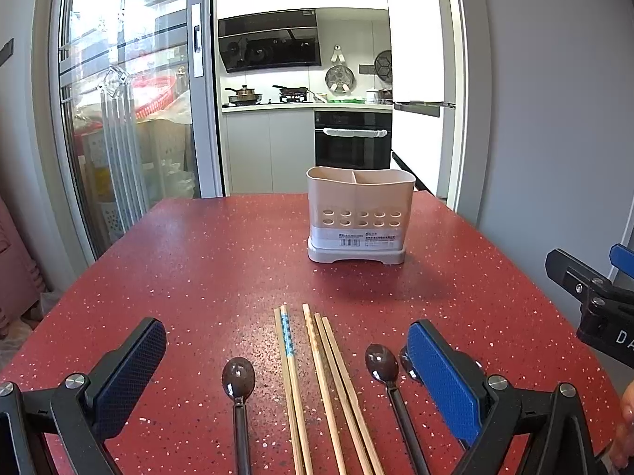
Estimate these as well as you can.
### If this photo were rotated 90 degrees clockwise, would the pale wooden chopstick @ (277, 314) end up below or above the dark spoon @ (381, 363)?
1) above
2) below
1

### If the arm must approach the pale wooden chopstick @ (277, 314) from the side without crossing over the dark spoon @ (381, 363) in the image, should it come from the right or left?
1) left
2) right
1

